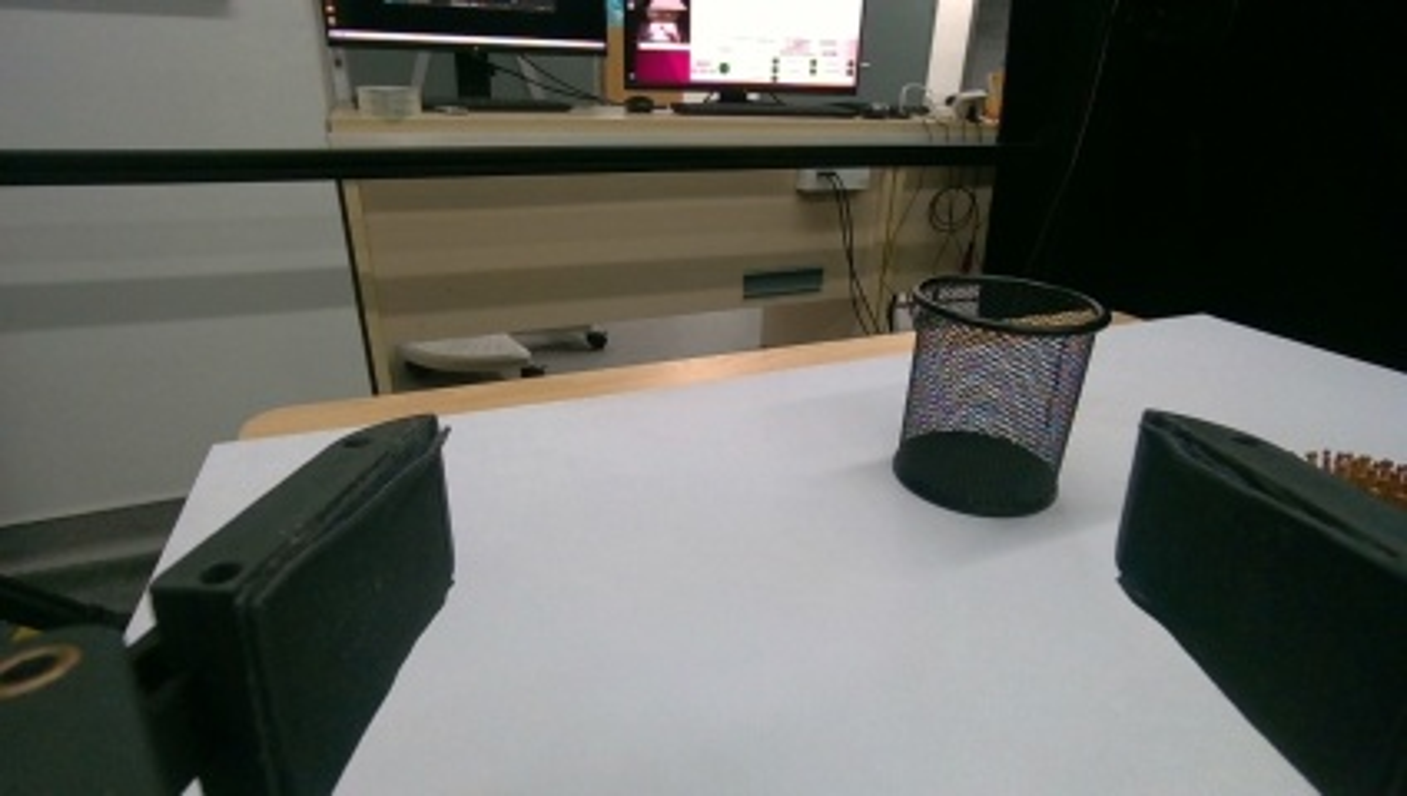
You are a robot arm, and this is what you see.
Query: Grasp planning: width of the cup seen at x=1003, y=326?
Result: 7.5 centimetres
Query: From where this photo was taken, how far away is the cup seen at x=1003, y=326?
Result: 30.9 centimetres
